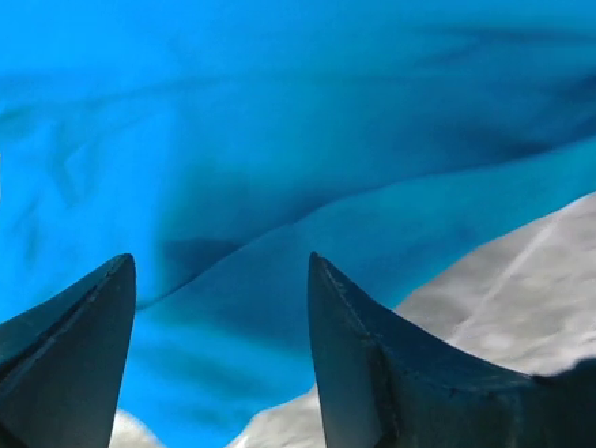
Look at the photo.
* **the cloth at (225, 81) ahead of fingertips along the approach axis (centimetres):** 4.3
